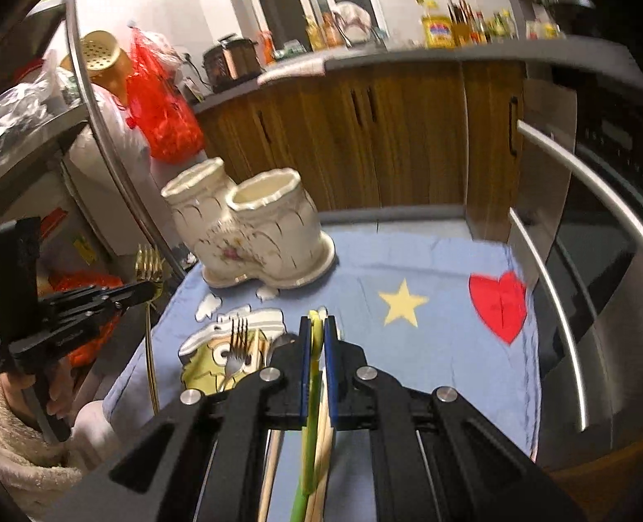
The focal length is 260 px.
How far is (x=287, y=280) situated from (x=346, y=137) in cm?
87.0

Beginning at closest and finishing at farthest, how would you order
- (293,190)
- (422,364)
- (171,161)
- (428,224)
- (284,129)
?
(422,364) < (293,190) < (171,161) < (284,129) < (428,224)

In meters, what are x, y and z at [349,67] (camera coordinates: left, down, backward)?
(-0.109, -0.725, -0.743)

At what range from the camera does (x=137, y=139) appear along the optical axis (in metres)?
0.59

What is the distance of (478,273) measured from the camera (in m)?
0.24

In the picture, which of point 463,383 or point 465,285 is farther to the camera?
point 465,285

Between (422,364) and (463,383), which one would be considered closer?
(463,383)

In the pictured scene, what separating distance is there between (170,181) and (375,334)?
1.06m

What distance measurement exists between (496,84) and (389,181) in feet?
2.18

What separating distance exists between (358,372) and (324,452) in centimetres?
12.5

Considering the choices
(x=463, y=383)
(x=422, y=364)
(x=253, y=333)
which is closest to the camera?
(x=463, y=383)

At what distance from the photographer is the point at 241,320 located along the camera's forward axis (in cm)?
27.9

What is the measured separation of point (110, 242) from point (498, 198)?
1256 millimetres

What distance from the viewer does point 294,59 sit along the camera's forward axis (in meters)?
1.16

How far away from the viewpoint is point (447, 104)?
0.75 m

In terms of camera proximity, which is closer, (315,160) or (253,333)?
(253,333)

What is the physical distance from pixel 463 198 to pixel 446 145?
0.882 feet

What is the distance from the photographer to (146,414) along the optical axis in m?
0.19

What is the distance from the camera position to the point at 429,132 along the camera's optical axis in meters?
0.85

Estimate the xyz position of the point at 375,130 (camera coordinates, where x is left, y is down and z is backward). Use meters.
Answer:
(-0.220, -0.524, -0.908)

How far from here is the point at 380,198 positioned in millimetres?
1125

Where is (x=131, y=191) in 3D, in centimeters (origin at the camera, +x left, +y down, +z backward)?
(41.8, -15.6, -43.1)

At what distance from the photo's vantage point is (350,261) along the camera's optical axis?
0.997 feet
